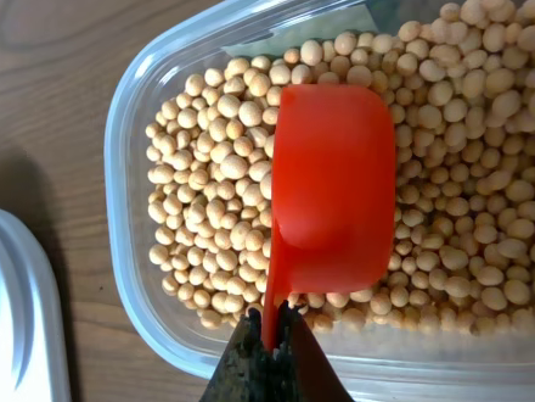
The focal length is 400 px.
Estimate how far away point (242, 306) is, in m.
0.137
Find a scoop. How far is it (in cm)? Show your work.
Position in the image: (332, 167)
Edge pixels: (273, 215), (393, 223)
Size in the image = √((393 − 273)² + (223 − 215)²) = 120 px
Physical size ≈ 3.1 cm
Distance = focal length × physical size ÷ size in the image = 400 × 3.1 ÷ 120 = 10.3 cm
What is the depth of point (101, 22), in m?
0.249
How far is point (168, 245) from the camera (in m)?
0.147
